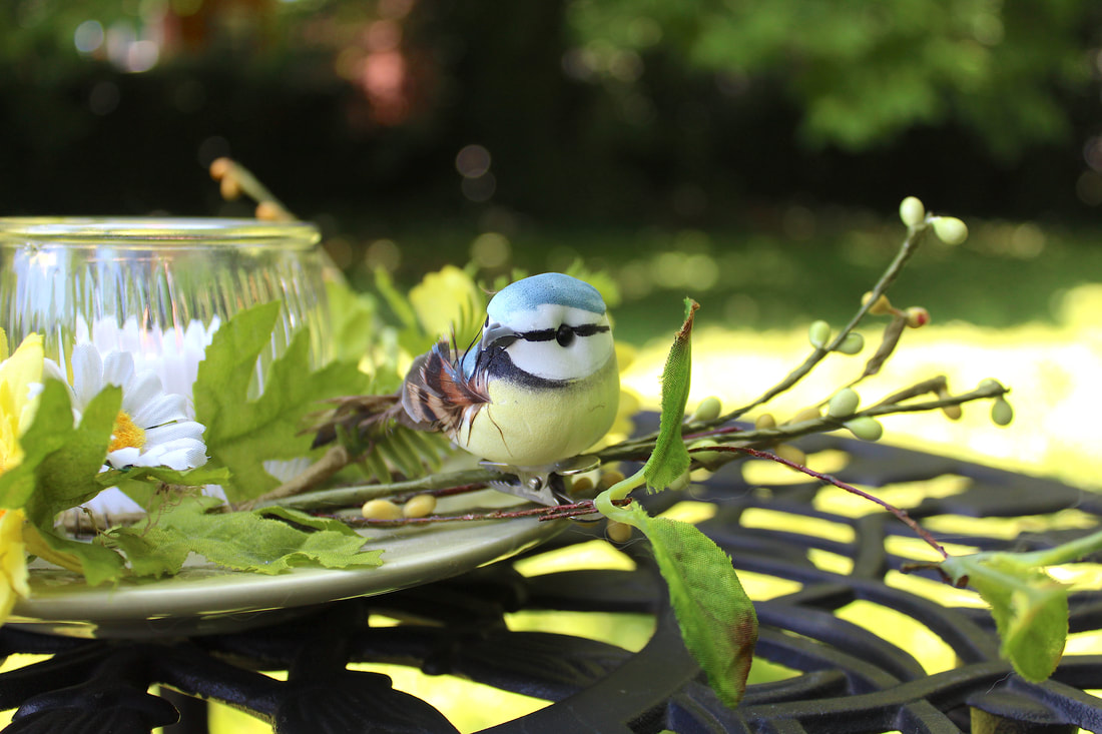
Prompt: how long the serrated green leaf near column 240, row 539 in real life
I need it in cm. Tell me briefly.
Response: Probably 6.8 centimeters.

